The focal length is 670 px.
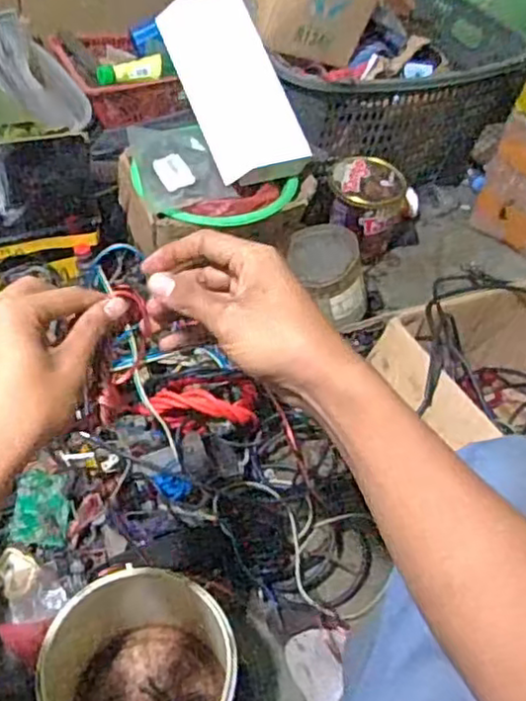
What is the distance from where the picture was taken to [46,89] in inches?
42.71

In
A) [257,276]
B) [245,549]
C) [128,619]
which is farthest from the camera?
[245,549]

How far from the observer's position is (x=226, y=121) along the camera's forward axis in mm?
1074

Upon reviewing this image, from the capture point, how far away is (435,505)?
1.187 feet

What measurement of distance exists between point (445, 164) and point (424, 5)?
0.33 meters

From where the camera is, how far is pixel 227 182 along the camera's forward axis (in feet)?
3.51

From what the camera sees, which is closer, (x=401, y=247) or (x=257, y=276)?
(x=257, y=276)

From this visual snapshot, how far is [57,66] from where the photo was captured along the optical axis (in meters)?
1.08

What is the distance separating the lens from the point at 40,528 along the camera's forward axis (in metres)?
0.85

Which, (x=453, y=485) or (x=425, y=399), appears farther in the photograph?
(x=425, y=399)

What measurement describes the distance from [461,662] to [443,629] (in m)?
0.02

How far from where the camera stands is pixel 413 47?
1274 millimetres

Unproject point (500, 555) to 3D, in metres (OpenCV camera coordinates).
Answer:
(0.121, 0.104, 0.347)

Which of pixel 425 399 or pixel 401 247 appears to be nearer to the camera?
pixel 425 399

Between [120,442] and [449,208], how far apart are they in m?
0.88

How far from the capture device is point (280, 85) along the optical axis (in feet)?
3.47

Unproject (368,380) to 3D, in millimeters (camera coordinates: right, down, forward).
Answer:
(59, 16, 377)

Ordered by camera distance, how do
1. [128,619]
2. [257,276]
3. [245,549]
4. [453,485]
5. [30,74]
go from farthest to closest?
1. [30,74]
2. [245,549]
3. [128,619]
4. [257,276]
5. [453,485]

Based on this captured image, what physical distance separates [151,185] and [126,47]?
1.240 feet

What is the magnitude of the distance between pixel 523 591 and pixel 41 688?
18.56 inches

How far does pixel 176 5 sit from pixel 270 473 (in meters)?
0.77

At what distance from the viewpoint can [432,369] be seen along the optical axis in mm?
799

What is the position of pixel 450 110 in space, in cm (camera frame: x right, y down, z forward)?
(35.5, -45.7, 127.0)
